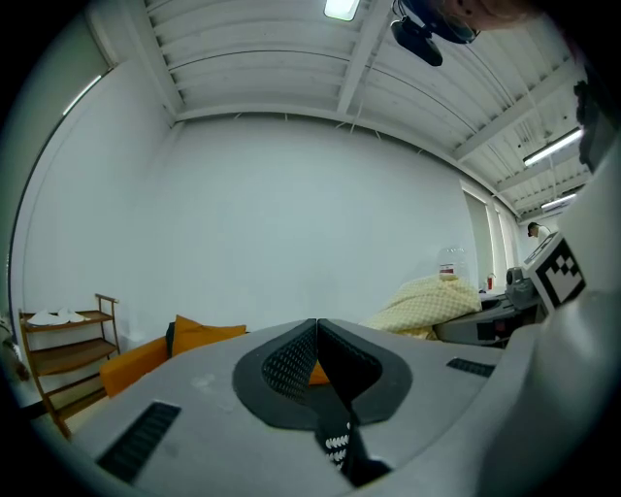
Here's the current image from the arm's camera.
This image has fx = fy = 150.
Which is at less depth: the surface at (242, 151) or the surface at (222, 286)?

the surface at (222, 286)

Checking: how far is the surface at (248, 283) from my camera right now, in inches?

36 in

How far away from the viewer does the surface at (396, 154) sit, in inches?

52 in

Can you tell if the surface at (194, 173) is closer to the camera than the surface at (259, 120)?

yes

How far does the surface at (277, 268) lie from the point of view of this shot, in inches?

38 in

